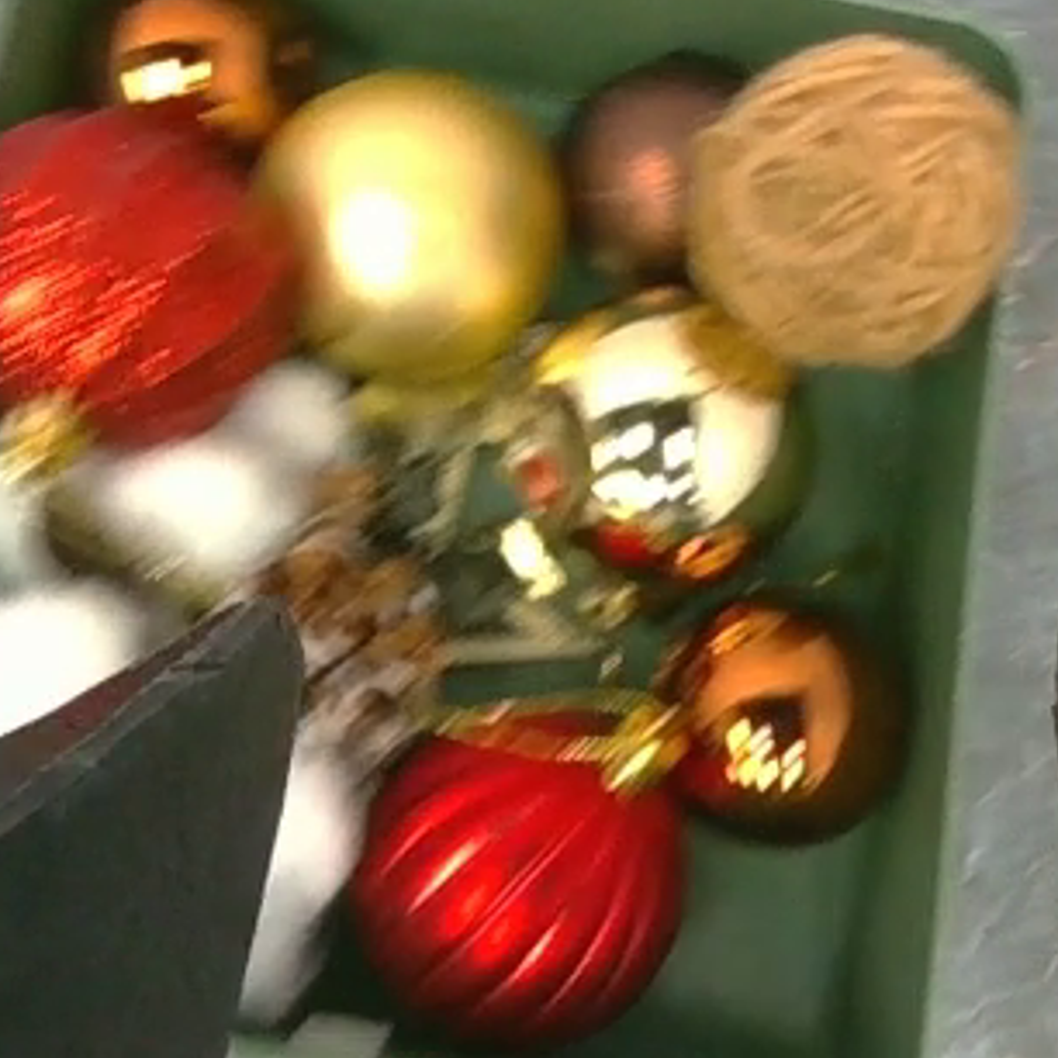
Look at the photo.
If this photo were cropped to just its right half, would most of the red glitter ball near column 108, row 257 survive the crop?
No.
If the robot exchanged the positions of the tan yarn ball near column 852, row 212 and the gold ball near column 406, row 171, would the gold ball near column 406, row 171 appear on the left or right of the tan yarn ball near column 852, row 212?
Right.
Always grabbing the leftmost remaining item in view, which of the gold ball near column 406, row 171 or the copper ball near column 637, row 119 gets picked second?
The copper ball.
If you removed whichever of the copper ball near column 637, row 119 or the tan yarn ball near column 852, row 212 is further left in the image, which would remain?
The tan yarn ball.
